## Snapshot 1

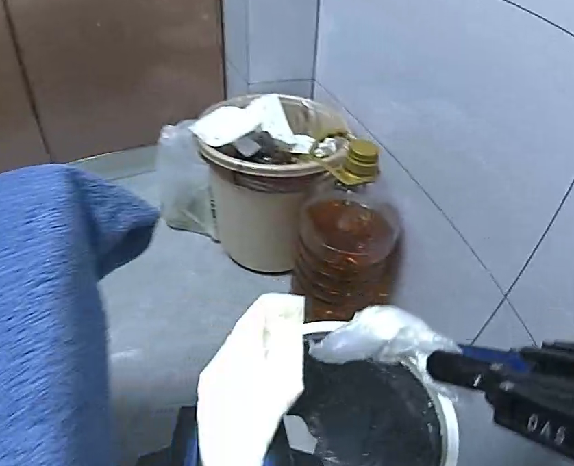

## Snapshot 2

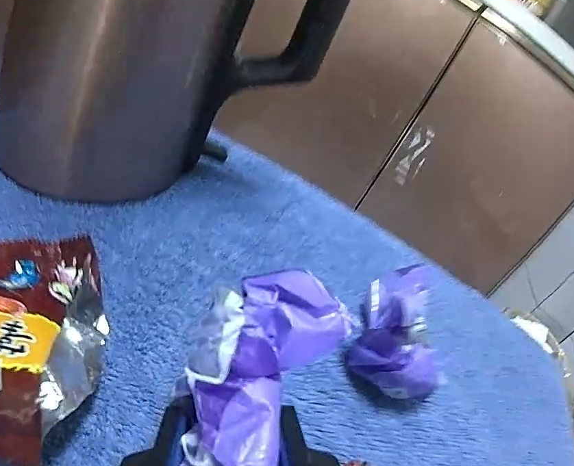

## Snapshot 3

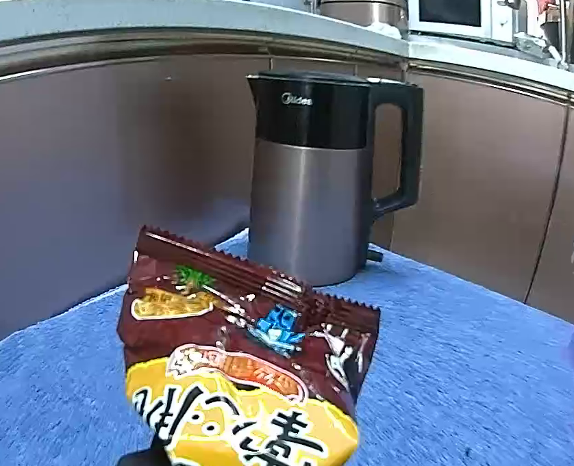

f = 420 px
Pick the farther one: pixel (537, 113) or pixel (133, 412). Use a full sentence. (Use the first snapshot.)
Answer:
For pixel (537, 113) versus pixel (133, 412), the deeper object is pixel (133, 412).
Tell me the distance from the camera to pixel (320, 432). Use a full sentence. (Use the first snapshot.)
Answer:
Relative to the camera, pixel (320, 432) sits at a depth of 20.9 inches.
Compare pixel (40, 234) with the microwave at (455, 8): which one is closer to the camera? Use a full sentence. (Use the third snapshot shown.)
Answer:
From the camera's viewpoint, the closer of pixel (40, 234) and the microwave at (455, 8) is pixel (40, 234).
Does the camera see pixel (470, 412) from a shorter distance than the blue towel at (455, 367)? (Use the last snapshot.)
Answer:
yes
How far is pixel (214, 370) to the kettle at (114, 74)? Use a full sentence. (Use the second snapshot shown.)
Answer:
distance from pixel (214, 370) to the kettle at (114, 74) is roughly 6.9 inches
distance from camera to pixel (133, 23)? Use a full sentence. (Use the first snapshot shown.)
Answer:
The z-distance from the camera to pixel (133, 23) is 31.3 inches.
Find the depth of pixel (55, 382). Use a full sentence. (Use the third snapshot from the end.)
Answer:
Measured from the camera, pixel (55, 382) is 6.8 inches away.
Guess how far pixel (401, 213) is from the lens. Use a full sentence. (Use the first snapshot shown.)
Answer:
Pixel (401, 213) appears at a camera distance of 25.8 inches.
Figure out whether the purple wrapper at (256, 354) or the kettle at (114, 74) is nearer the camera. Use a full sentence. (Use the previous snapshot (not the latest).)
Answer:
When the kettle at (114, 74) and the purple wrapper at (256, 354) are compared by distance to the camera, the closer is the purple wrapper.
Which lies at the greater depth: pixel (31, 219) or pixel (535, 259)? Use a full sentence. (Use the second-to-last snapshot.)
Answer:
Looking at pixel (31, 219) and pixel (535, 259), the one further back is pixel (535, 259).
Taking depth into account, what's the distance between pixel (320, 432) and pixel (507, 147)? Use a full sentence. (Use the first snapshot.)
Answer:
The Euclidean distance from pixel (320, 432) to pixel (507, 147) measures 17.2 inches.
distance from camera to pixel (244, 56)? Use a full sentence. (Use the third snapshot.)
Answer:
Pixel (244, 56) is at a depth of 22.6 inches.
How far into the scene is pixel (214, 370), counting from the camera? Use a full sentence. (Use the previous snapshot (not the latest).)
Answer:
The range from the camera to pixel (214, 370) is 4.2 inches.
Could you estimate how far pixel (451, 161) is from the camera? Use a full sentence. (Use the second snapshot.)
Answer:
From the look of it, pixel (451, 161) is 36.9 inches from the camera.
